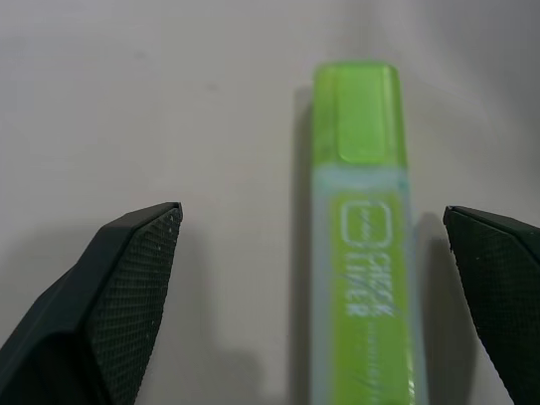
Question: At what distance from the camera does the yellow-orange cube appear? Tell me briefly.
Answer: The camera can't see the yellow-orange cube from here.

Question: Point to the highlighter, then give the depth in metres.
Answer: (361, 283), 0.077 m

